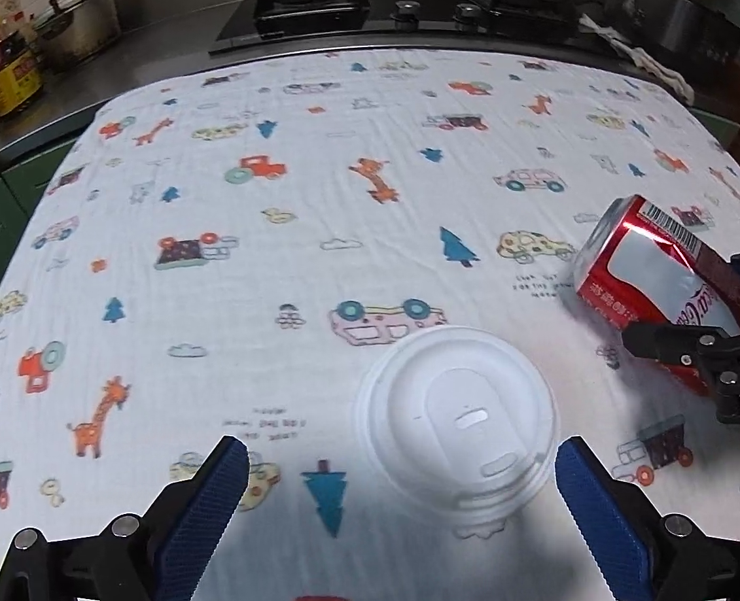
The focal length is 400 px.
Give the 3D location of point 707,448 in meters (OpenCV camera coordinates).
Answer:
(0.181, 0.077, 0.149)

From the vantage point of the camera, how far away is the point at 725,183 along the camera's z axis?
11.64 inches

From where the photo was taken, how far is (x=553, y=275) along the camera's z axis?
0.710 ft

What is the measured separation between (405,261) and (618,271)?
0.113 m

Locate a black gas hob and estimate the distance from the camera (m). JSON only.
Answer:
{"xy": [311, 2], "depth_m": 0.598}

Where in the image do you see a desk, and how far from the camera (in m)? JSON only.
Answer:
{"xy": [334, 123], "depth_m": 0.313}

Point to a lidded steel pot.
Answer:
[82, 28]

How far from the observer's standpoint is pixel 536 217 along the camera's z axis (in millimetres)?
244

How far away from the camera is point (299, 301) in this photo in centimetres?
20.9

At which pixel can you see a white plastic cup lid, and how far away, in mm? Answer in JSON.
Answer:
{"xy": [458, 424], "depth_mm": 153}

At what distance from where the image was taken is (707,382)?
4.77 inches

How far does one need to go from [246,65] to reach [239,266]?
1.119 ft

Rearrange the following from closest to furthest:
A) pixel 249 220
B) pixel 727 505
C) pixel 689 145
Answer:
pixel 727 505 < pixel 249 220 < pixel 689 145

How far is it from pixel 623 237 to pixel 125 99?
539 mm

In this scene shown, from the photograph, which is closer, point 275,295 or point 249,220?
point 275,295

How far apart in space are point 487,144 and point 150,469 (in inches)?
12.30

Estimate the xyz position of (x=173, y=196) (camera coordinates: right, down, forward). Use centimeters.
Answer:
(-14.6, -7.8, 26.7)

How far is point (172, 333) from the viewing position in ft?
0.656

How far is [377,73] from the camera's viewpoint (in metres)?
0.379

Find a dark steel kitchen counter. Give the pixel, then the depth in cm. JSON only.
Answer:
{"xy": [170, 38], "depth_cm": 60.9}

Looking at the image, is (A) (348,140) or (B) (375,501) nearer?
(B) (375,501)

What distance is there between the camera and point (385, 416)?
15.5cm
